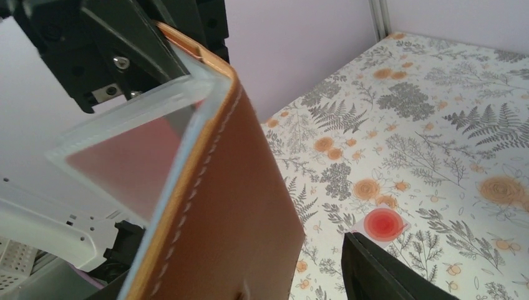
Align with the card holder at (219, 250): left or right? left
